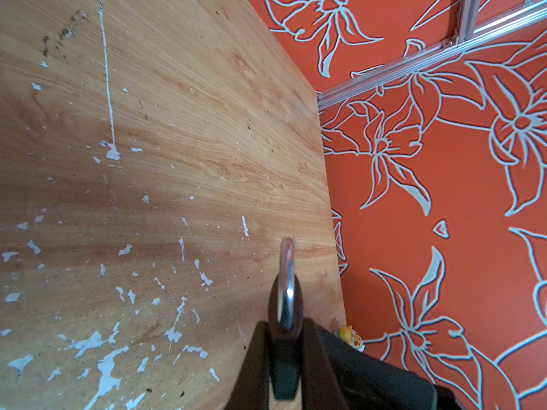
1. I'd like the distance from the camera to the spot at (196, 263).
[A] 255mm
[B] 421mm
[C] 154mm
A
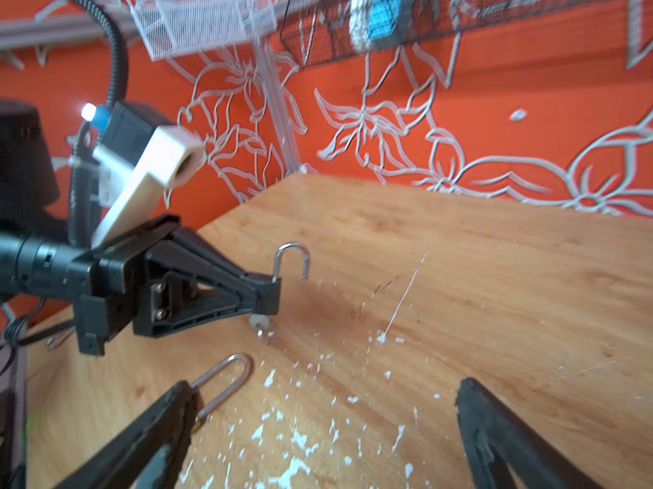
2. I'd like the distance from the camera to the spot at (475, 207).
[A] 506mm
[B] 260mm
A
